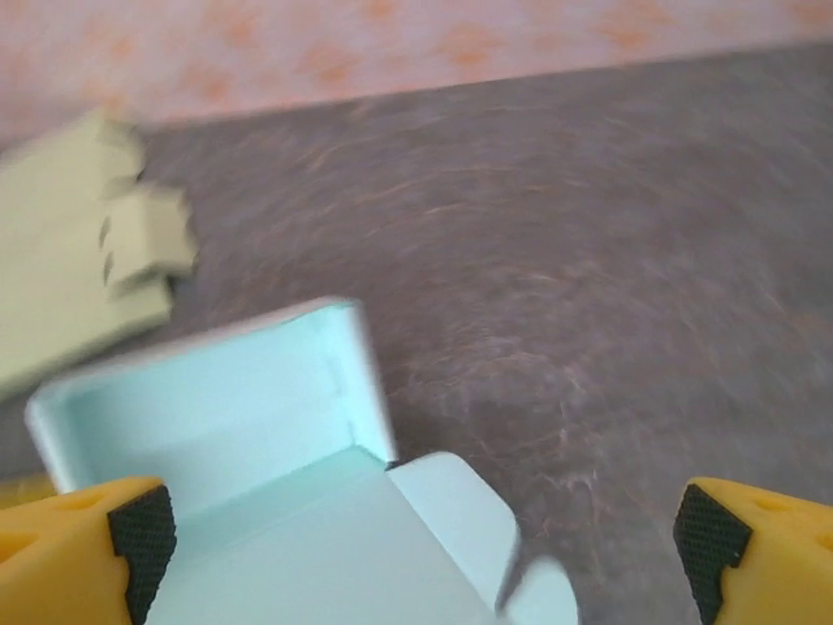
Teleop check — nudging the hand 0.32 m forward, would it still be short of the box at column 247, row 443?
no

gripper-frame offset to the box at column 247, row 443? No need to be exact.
left 0.10 m, down 0.13 m, forward 0.16 m

